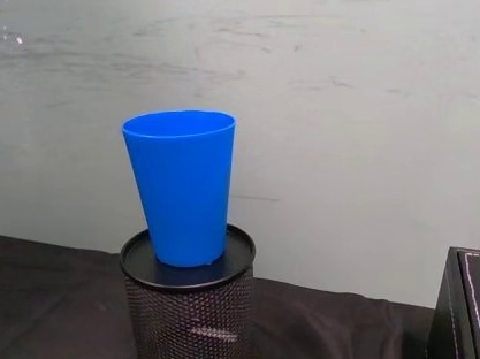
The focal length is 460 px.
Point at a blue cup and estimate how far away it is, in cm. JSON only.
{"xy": [178, 150], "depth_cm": 22.0}
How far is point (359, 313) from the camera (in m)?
0.376
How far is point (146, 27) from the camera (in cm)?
65.1
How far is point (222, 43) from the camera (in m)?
0.632
